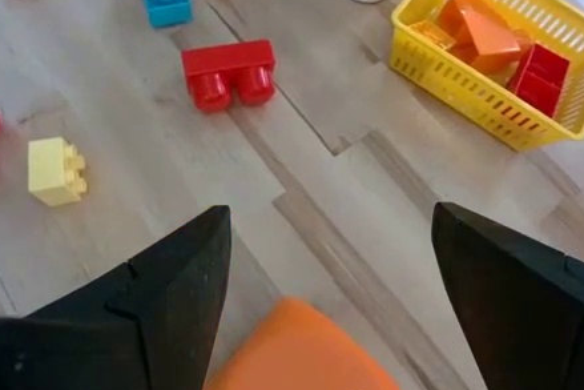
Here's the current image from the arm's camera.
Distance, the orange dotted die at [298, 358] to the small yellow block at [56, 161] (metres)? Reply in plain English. Roughly 0.179 metres.
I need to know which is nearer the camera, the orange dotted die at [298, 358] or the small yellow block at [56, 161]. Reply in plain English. The orange dotted die is nearer the lens.
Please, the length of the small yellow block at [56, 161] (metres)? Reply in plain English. Probably 0.042 metres.
